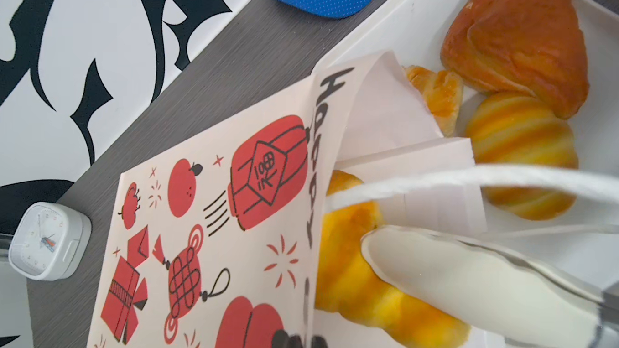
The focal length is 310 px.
Find the true width of the small white clock at [50, 238]. (in centimeters)
=> Around 9.8 centimetres
Please identify which of the small white clock at [50, 238] and the yellow croissant at [375, 307] is nearest the camera.
=> The yellow croissant
